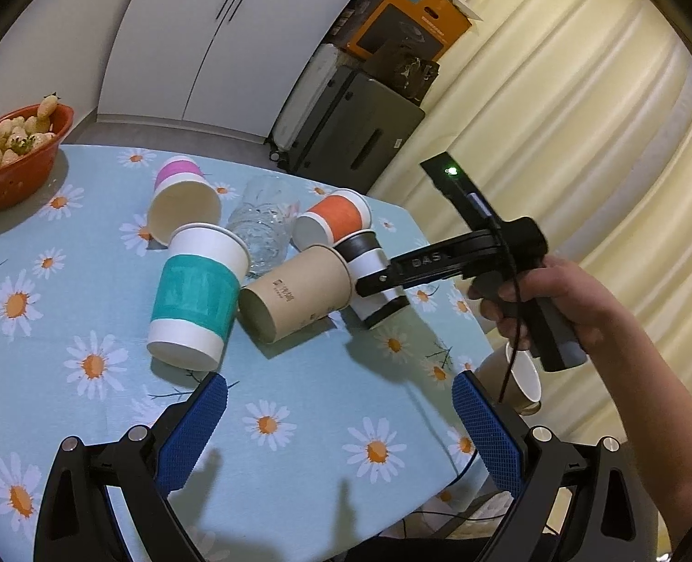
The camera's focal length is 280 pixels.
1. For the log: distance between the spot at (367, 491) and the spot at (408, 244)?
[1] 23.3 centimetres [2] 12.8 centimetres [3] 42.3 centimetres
[3] 42.3 centimetres
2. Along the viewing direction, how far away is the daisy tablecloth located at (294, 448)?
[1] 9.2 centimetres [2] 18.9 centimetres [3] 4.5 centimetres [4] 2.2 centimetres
[2] 18.9 centimetres
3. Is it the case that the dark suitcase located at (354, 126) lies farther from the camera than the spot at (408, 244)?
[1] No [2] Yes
[2] Yes
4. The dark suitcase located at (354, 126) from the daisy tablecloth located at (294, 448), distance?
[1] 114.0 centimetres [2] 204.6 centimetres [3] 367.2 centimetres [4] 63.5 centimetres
[1] 114.0 centimetres
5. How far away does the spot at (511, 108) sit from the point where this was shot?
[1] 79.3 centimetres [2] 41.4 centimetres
[1] 79.3 centimetres
